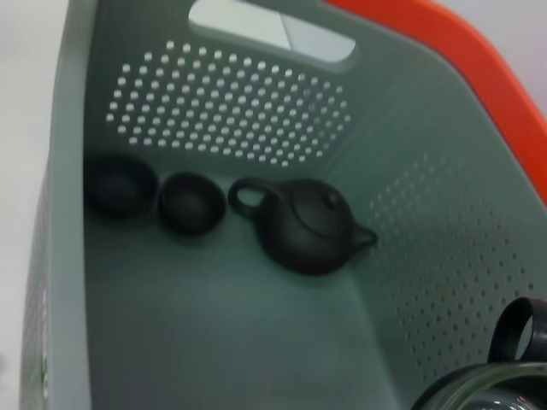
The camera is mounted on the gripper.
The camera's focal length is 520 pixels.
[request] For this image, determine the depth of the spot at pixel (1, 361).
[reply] 27.2 centimetres
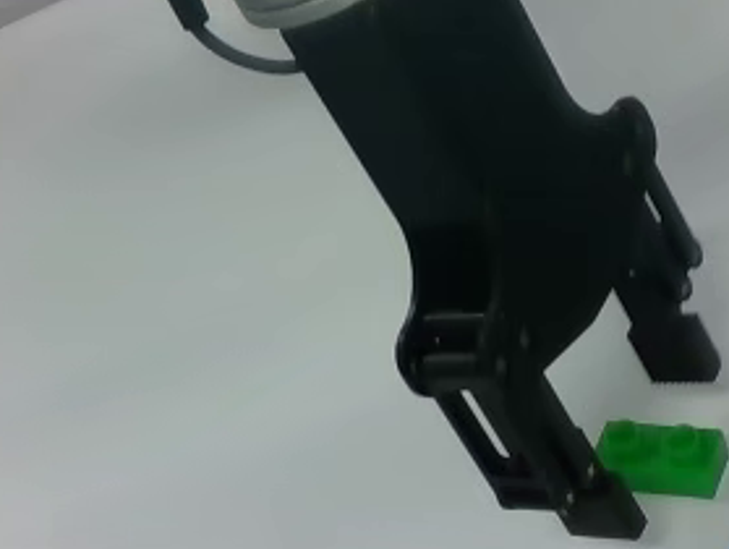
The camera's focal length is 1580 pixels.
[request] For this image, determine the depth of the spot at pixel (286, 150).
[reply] 59.1 centimetres
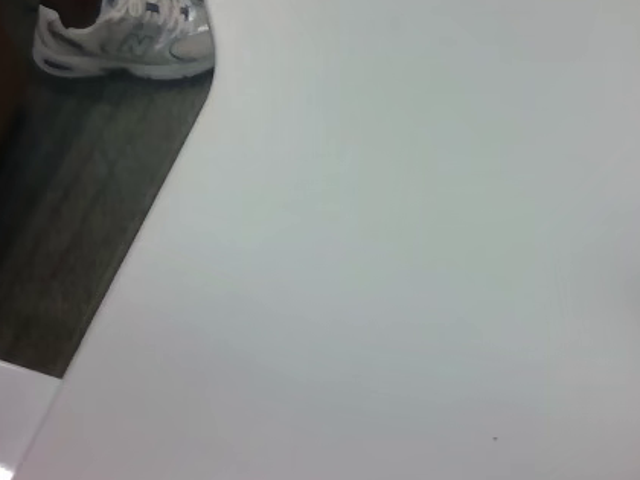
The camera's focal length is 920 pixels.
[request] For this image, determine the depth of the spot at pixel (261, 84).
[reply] 27.6 centimetres
